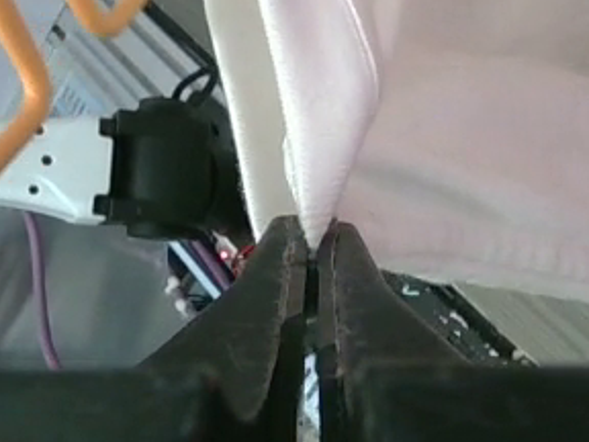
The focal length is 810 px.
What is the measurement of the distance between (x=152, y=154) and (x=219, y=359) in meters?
0.415

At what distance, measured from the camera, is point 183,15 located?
68.6 centimetres

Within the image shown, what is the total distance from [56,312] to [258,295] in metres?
0.680

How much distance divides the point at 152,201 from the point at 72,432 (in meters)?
0.460

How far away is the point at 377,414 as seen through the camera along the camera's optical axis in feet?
0.131

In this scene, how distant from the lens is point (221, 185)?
537mm

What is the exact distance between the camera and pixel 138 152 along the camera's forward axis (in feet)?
1.595

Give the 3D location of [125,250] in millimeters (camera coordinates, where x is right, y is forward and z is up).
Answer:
(-143, 697, -24)

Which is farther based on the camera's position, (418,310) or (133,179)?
(418,310)

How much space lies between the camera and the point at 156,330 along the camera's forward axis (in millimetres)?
667

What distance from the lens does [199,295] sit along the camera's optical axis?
64.3 cm

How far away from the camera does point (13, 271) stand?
791mm

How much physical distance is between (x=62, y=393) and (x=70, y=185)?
450 mm

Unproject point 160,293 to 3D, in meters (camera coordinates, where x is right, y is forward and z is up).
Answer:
(-0.109, 0.668, -0.058)

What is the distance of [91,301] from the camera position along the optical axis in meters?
0.719

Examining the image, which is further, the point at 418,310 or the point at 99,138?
the point at 418,310

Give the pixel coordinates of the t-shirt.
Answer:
(500, 50)
